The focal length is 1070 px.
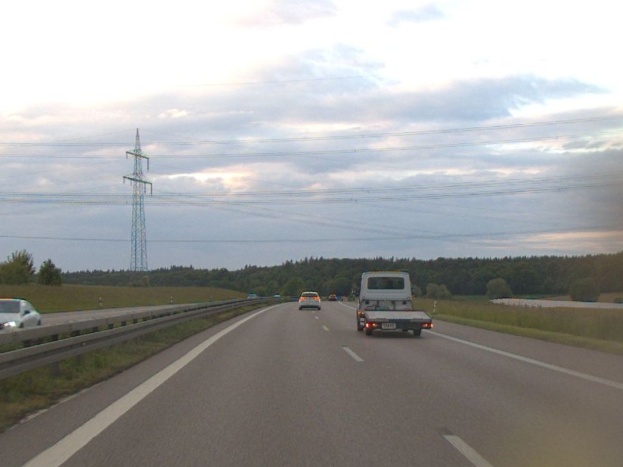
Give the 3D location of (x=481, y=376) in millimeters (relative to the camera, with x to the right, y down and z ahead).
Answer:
(3109, 2484, 19420)

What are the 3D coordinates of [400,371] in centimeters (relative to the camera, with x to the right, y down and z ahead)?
(173, 255, 2062)

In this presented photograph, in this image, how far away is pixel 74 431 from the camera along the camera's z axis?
11427 millimetres

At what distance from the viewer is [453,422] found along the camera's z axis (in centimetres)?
1268

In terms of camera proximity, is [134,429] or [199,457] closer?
[199,457]

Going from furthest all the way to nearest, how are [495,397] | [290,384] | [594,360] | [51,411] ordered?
[594,360] → [290,384] → [495,397] → [51,411]

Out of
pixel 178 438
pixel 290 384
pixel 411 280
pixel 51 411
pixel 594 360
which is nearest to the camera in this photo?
pixel 178 438

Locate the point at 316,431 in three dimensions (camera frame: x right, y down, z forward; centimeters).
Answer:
(5, 209, 1172)

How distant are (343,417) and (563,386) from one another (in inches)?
238

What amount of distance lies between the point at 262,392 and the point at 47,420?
4440 mm

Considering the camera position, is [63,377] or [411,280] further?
[411,280]

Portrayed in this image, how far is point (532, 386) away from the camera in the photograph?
58.0 feet

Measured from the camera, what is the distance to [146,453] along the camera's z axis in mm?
9927

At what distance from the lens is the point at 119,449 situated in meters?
10.1

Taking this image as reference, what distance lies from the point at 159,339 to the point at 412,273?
11648mm

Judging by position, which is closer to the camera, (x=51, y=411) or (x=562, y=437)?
(x=562, y=437)

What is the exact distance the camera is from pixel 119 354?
23733 millimetres

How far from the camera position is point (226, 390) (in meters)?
16.5

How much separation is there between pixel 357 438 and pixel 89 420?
3314 mm

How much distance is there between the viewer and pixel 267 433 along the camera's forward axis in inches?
453

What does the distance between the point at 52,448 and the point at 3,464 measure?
3.29 ft

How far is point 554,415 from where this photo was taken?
13525mm

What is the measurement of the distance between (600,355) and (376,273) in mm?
13825
